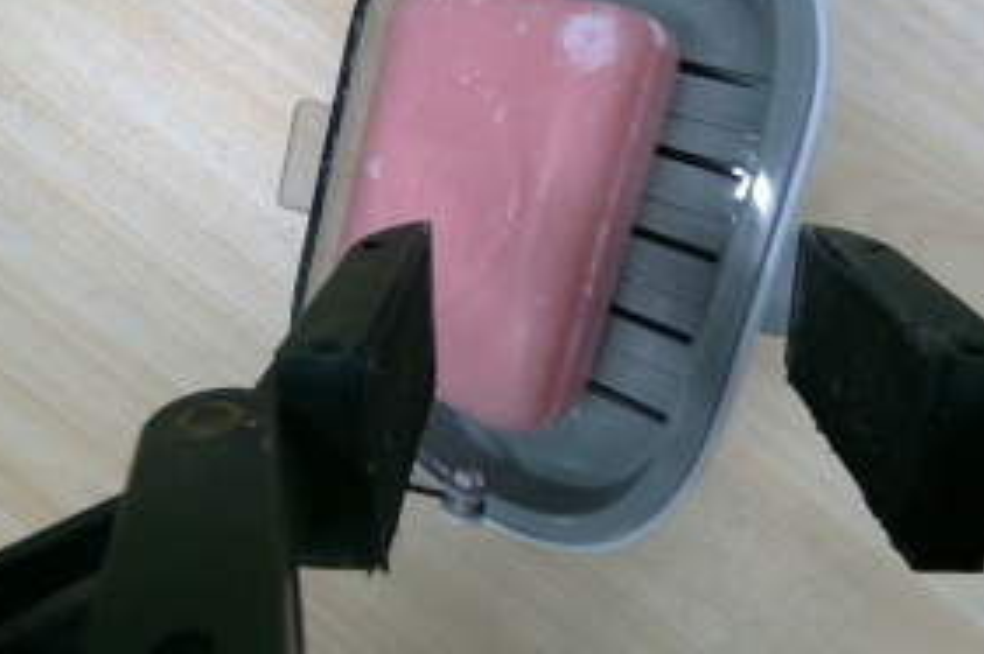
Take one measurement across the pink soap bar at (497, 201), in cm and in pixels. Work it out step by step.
Physical size ≈ 5.6 cm
Edge pixels: (360, 167), (628, 234)
Apparent size = sqrt((628 - 360)^2 + (234 - 167)^2) = 276 px
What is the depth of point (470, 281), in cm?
13.6
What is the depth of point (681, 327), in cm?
15.2
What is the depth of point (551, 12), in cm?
13.5
